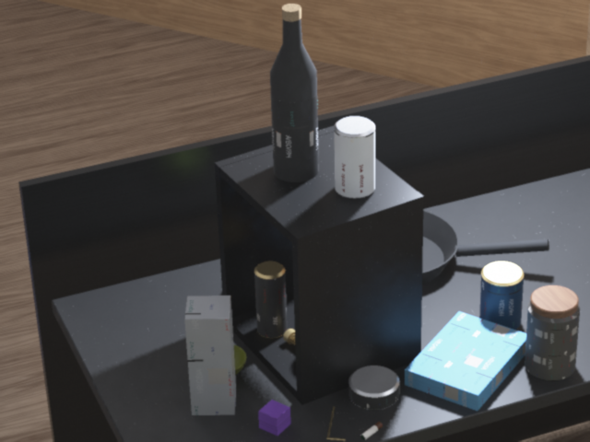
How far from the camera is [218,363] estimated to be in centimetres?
281.4

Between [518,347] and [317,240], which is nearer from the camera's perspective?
[317,240]

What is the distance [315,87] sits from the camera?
2789 millimetres

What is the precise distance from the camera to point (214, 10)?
225.22 inches

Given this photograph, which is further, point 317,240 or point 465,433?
point 465,433

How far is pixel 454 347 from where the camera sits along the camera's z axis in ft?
9.705

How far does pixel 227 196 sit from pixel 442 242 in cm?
52.1

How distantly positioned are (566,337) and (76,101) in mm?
2857

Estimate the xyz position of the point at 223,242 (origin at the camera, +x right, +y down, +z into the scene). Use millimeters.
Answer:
(-124, 38, 2986)

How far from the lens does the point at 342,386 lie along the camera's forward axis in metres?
2.919

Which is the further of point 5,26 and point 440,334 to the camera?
point 5,26

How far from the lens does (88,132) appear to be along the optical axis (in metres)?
5.264

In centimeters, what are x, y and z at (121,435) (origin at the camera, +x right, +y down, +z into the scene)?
(-28.6, 35.3, 283.6)

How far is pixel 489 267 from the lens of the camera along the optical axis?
302.6 cm

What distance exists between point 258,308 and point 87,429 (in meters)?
0.658

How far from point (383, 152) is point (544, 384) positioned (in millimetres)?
691

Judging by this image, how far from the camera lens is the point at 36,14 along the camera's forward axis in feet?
19.602

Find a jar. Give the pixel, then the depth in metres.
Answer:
(552, 332), 2.866 metres
